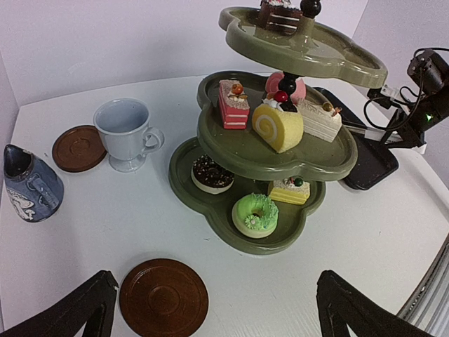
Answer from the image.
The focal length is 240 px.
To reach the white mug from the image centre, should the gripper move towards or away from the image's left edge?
towards
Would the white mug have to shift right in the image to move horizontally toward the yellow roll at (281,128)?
yes
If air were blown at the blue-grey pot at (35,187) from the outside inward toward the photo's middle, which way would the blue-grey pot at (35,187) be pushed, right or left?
right
